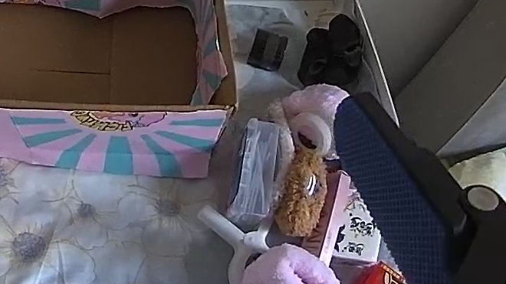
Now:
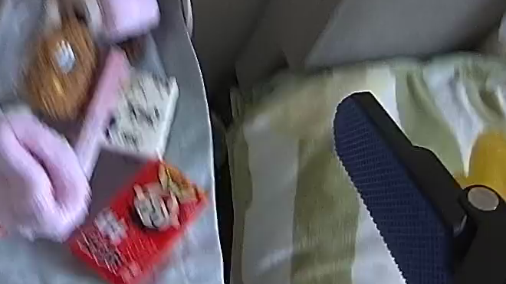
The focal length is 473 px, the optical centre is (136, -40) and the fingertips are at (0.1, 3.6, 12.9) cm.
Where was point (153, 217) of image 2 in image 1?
out of view
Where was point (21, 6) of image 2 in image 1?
[263, 137]
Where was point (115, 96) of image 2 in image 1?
[343, 212]
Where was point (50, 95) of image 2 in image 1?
[301, 220]
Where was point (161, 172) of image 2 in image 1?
[385, 274]
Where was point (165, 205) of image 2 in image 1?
out of view
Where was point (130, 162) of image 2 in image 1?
[357, 267]
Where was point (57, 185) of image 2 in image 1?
out of view
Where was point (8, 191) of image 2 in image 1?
out of view
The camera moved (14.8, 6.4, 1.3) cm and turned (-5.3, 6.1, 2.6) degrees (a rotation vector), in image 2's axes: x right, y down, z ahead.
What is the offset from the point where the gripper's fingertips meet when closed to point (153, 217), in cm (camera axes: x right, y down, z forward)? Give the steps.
In image 1: out of view, so can't triangulate
Depth: about 26.1 cm
Right of the camera: about 1.1 cm
Down from the camera: about 15.9 cm
From the fingertips = (right, down, depth) - fingertips = (1.1, 15.9, 26.1) - (0.1, 3.6, 12.9) = (1.0, 12.3, 13.2) cm
If I closed now, would that point be between the fingertips? no
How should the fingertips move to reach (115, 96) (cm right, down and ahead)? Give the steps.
In image 1: (343, 212)
Lens distortion: too large to triangulate
Depth: about 32.3 cm
Right of the camera: about -1.5 cm
Down from the camera: about 9.6 cm
From the fingertips = (right, down, depth) - fingertips = (-1.5, 9.6, 32.3) - (0.1, 3.6, 12.9) = (-1.6, 6.0, 19.4) cm
If I closed now, would that point be between the fingertips? no
